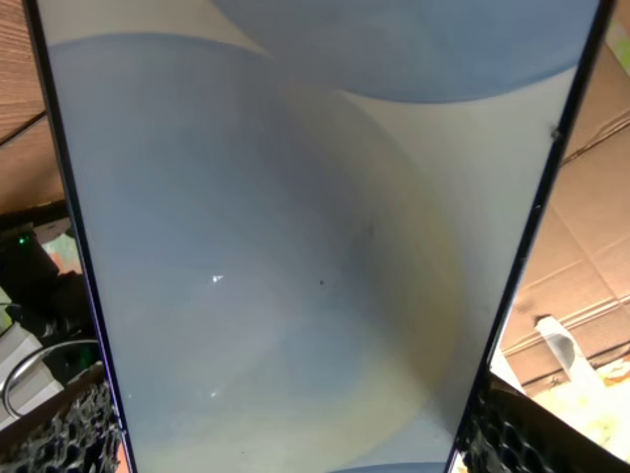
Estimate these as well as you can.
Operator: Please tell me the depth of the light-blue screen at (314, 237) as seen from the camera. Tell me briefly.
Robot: Approximately 0.071 m.
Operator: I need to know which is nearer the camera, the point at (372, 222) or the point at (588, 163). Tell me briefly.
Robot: The point at (372, 222), it seems.
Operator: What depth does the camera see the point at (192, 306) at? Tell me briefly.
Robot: Around 0.075 m.
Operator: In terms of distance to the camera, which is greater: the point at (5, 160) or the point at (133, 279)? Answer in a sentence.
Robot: That's the point at (5, 160).
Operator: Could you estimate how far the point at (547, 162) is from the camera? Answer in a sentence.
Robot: I'd estimate 0.065 m.
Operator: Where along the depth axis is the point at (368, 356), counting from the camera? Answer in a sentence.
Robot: It's 0.082 m away.
